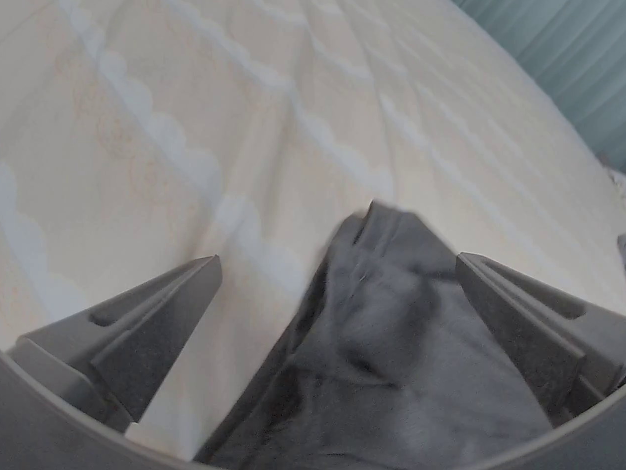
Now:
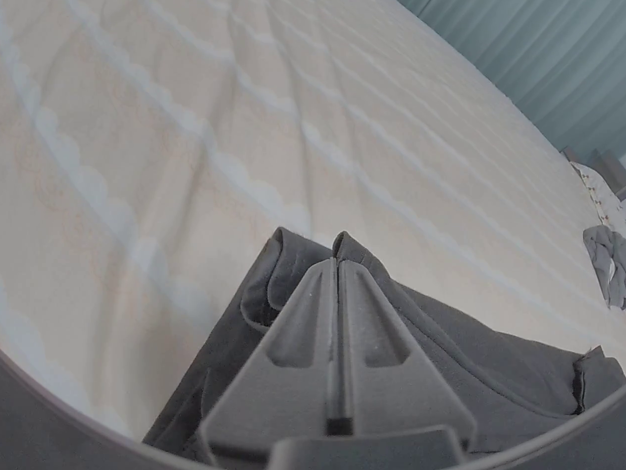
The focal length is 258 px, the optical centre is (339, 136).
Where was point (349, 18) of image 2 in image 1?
[400, 1]
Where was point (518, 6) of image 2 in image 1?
[560, 3]
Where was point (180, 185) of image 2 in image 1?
[267, 140]
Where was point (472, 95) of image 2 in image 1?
[517, 89]
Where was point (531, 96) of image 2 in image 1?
[569, 96]
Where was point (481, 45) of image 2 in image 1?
[521, 40]
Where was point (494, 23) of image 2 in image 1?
[536, 19]
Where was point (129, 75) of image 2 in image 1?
[203, 29]
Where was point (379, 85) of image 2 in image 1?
[438, 67]
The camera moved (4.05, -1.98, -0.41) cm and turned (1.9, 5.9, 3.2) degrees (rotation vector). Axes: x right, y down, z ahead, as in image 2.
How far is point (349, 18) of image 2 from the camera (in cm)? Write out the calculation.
Same point in image 1: (400, 1)
Lens distortion: too large to triangulate
Depth by eye: about 51.5 cm
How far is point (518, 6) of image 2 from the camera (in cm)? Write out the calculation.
Same point in image 1: (560, 3)
Lens distortion: too large to triangulate
Depth by eye: about 110.4 cm
